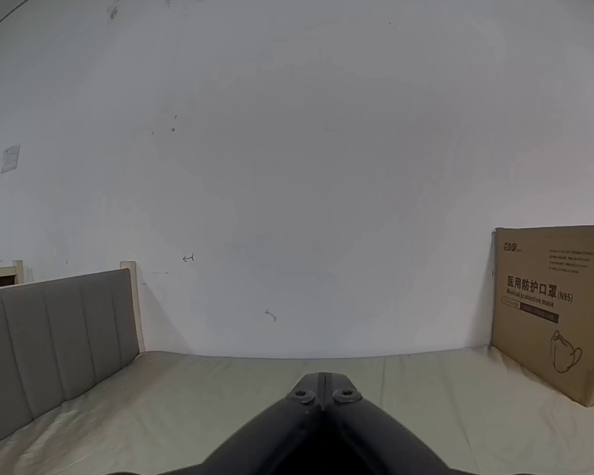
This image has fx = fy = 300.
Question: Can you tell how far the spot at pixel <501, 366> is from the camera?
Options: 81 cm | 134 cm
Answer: 81 cm

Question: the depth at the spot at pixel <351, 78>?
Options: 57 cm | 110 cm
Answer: 110 cm

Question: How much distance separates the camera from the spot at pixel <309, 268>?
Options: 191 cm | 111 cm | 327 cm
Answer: 111 cm

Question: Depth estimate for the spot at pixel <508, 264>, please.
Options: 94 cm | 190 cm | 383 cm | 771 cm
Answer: 94 cm

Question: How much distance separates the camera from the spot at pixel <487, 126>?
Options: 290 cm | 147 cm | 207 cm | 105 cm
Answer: 105 cm

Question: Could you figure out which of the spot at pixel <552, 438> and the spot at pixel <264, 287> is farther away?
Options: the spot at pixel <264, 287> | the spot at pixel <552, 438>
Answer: the spot at pixel <264, 287>

